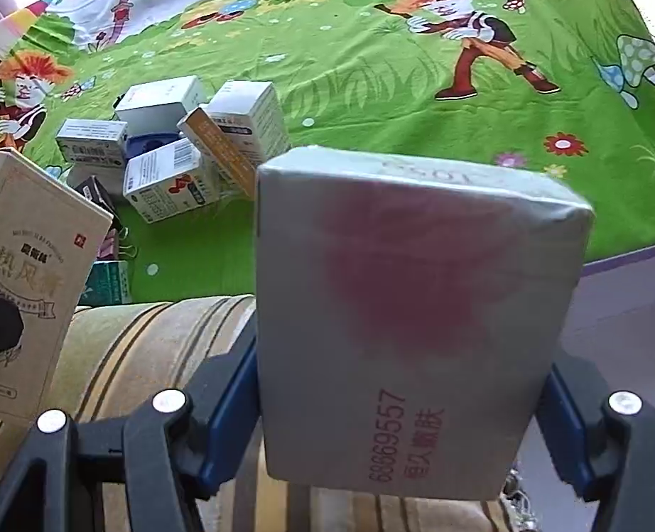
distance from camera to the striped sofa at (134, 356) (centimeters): 19.9
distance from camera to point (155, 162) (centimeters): 31.7
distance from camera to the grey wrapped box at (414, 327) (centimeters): 8.6
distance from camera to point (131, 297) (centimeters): 30.5
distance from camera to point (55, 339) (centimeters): 14.3
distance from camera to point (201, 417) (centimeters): 8.1
